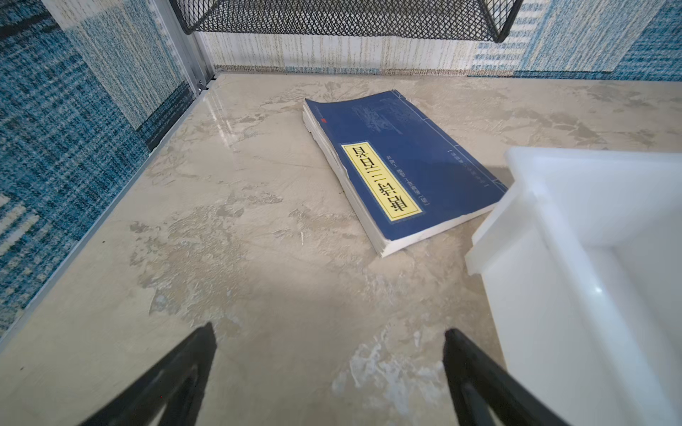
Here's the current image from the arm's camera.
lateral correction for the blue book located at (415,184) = Right.
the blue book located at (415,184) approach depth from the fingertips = 12.9 centimeters.
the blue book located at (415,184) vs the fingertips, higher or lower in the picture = Higher.
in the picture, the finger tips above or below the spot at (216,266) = Below.
